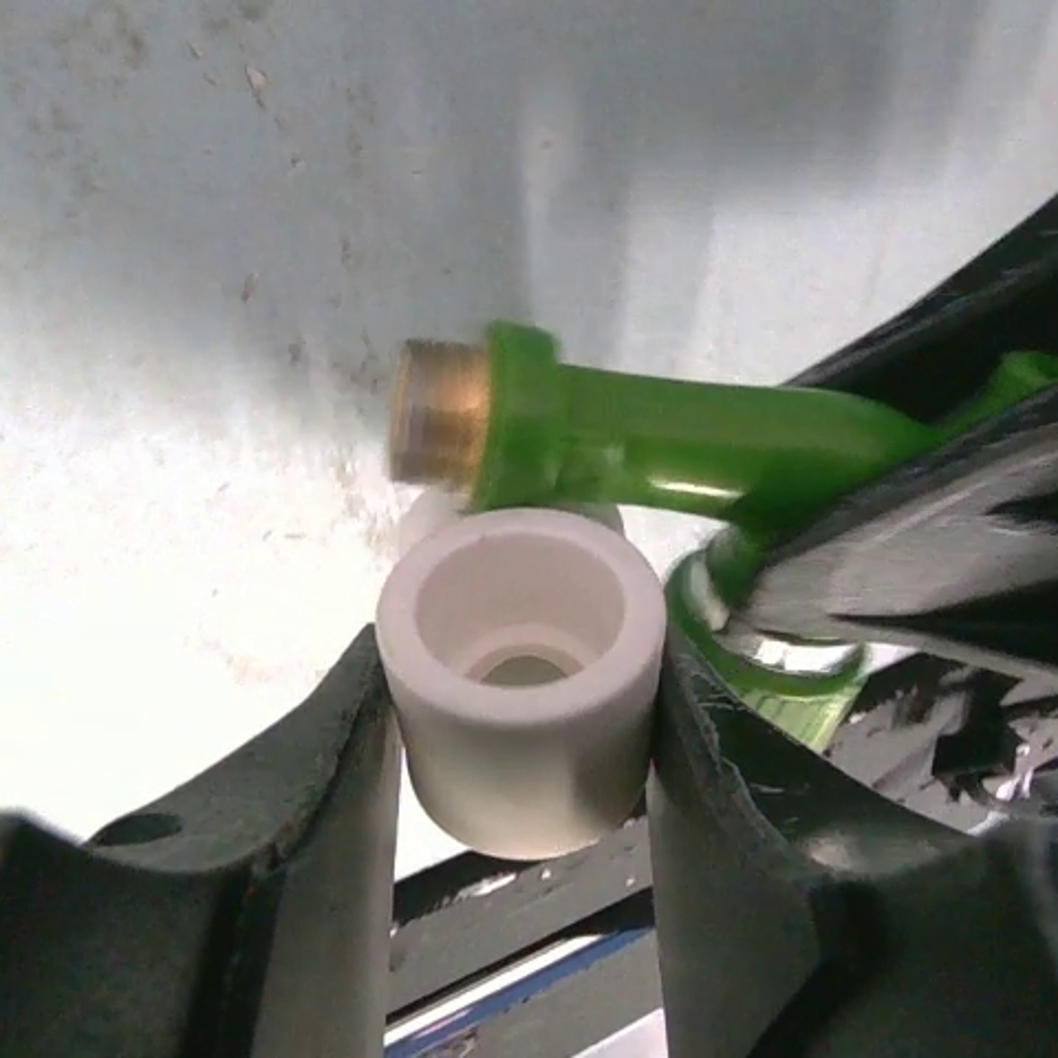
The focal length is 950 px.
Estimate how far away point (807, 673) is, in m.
0.147
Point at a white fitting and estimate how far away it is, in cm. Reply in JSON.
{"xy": [521, 611], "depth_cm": 12.5}
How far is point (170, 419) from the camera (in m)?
0.150
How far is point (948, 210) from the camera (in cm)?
21.2
